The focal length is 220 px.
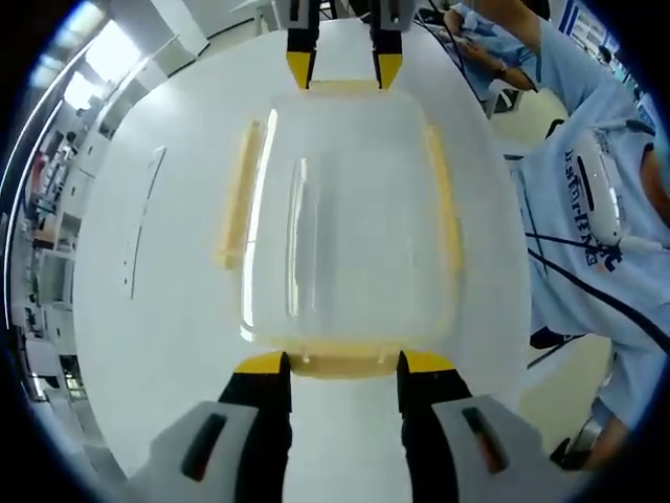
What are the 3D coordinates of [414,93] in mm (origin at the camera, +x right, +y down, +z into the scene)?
(107, -229, 249)

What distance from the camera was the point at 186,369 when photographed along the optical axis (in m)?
0.208

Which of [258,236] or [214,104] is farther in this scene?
[214,104]

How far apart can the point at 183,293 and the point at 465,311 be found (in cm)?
32.9

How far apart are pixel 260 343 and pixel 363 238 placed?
0.501 feet

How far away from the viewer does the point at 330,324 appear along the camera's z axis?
20.2 cm

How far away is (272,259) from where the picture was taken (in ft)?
0.730

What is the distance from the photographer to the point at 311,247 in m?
0.220

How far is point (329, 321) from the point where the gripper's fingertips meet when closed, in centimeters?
8.1

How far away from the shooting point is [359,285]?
0.207 meters

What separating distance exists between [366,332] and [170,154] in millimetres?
446

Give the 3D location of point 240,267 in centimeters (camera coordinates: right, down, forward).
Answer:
(-11.1, 1.8, 22.6)

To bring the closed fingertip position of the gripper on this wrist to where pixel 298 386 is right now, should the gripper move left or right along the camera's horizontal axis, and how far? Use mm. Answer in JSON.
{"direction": "left", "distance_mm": 40}

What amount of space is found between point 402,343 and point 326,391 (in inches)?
3.54

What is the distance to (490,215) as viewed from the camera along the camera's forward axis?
0.661 ft

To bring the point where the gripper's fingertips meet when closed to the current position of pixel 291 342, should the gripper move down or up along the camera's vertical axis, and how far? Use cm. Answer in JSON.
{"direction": "down", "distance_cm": 4.0}

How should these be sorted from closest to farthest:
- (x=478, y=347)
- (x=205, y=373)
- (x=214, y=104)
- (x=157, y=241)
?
(x=478, y=347), (x=205, y=373), (x=157, y=241), (x=214, y=104)

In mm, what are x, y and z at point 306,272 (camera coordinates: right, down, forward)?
(-34, 22, 215)

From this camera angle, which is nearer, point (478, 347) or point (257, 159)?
point (478, 347)

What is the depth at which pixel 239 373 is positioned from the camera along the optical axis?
3.11 inches

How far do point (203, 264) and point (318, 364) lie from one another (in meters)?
0.206

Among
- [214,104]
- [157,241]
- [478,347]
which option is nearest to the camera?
[478,347]

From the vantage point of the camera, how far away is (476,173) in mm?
213

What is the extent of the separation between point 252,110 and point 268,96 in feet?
0.119

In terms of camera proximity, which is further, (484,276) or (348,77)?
(348,77)

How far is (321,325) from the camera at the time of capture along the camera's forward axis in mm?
203

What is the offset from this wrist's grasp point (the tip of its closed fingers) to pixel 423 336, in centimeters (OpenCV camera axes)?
(8.1, 3.1, 6.4)
